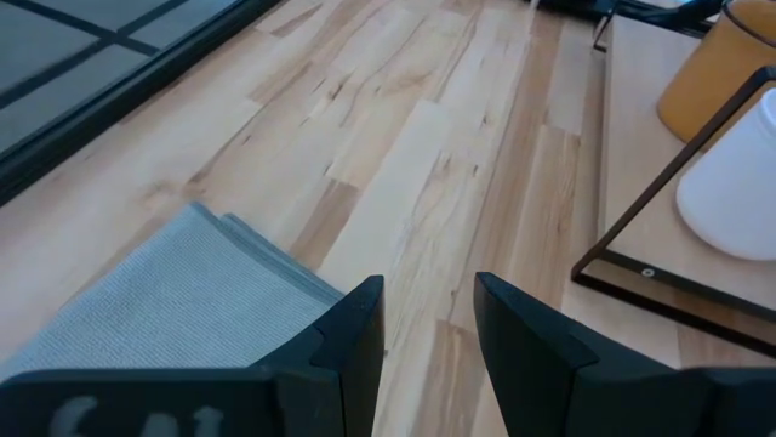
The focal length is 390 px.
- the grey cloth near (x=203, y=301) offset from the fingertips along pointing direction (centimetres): 11.3
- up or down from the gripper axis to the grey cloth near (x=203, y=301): down
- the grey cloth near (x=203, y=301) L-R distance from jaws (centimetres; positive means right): -12.7
